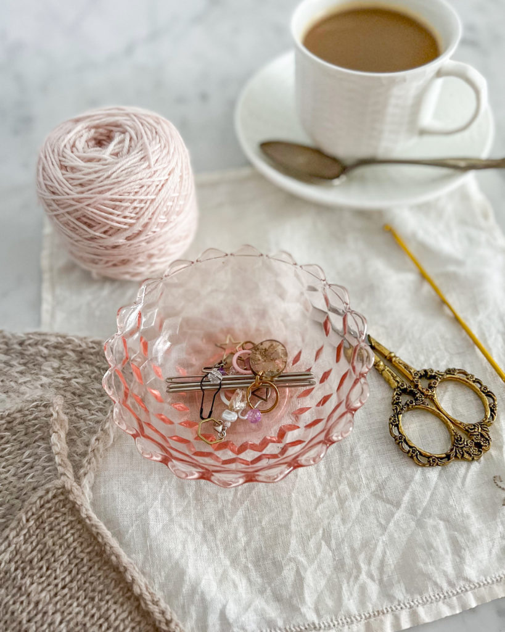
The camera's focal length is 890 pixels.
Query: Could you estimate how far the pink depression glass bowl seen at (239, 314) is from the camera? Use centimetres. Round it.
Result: 48
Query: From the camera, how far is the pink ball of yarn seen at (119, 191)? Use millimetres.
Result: 441
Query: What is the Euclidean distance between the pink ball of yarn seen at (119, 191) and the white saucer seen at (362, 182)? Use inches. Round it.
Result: 6
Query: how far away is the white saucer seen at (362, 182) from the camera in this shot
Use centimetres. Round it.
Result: 52
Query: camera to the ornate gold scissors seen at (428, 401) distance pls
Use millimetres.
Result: 451
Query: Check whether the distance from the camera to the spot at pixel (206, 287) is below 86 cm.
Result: yes
